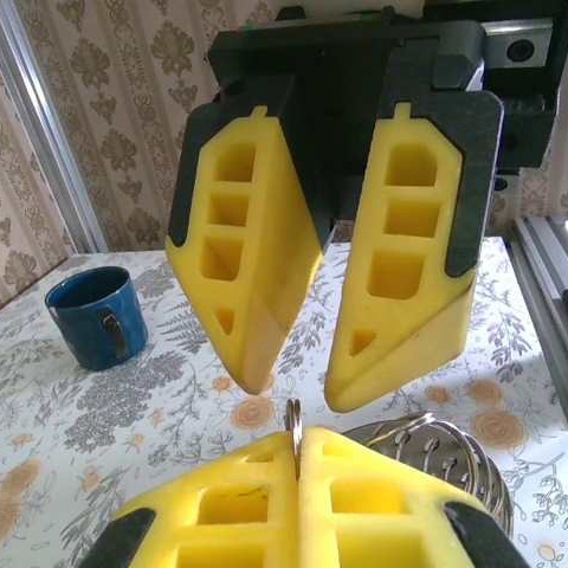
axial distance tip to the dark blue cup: 33.1cm
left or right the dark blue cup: left
